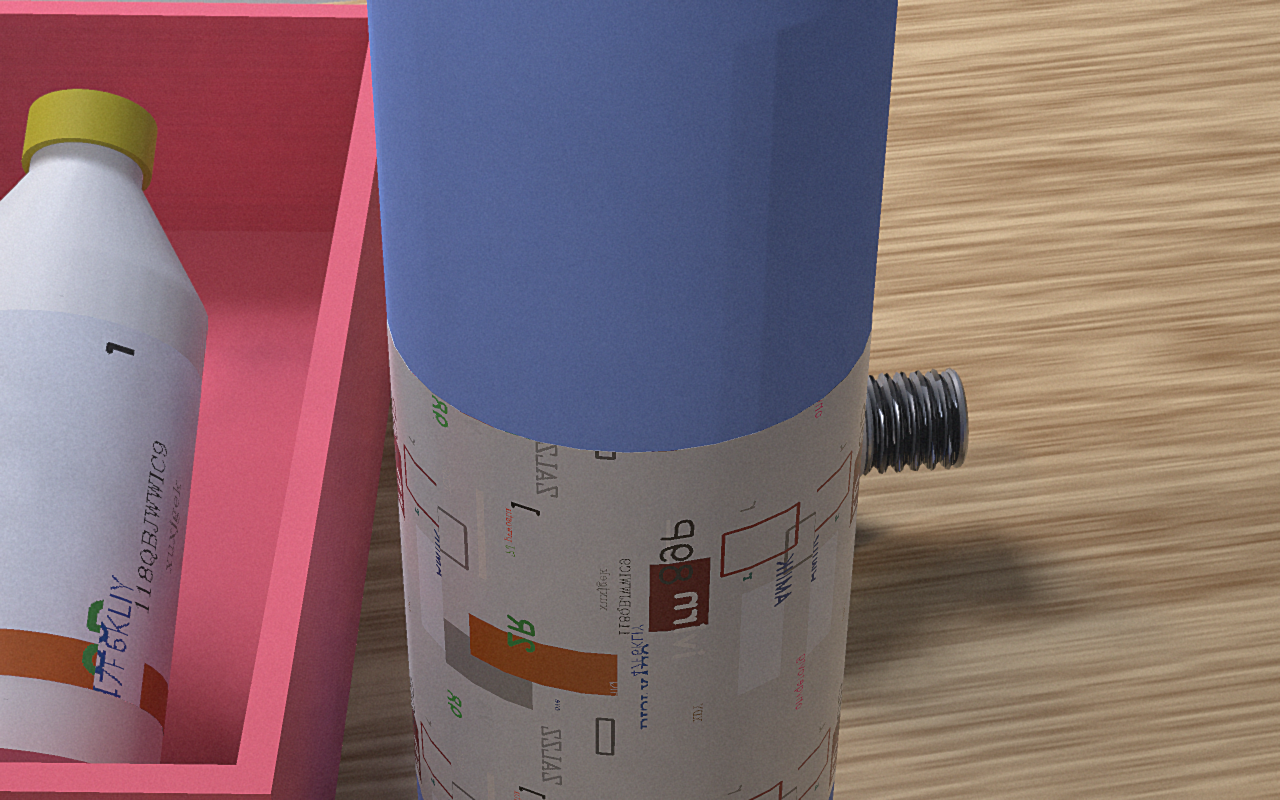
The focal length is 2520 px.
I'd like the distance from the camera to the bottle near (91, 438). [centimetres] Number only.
53.1

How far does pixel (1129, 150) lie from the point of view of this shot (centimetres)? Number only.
78.9

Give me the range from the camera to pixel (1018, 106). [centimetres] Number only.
80.9

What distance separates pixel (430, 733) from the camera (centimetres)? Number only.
49.4

